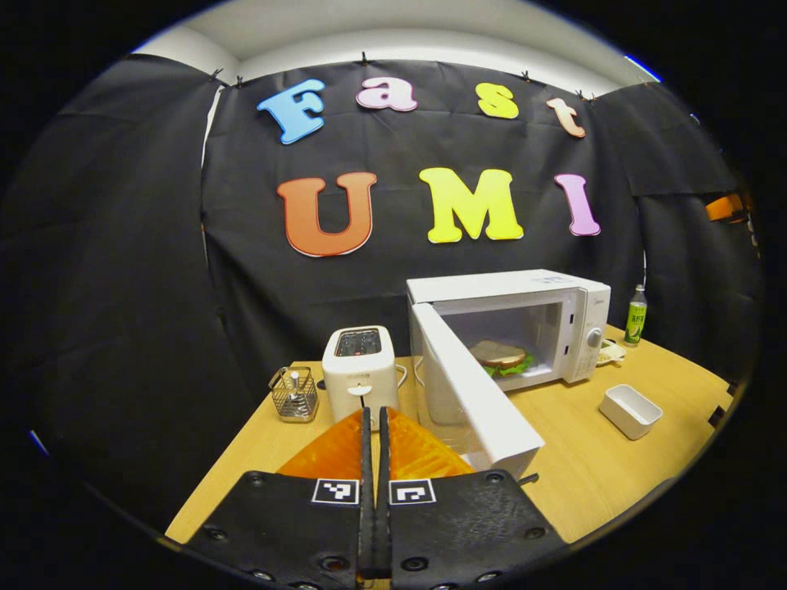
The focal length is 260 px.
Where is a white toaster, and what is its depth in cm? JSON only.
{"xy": [357, 372], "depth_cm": 37.4}
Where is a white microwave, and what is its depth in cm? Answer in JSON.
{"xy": [516, 295], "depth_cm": 39.7}
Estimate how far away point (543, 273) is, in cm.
58.4
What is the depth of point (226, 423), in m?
0.661
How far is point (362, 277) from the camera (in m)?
0.779
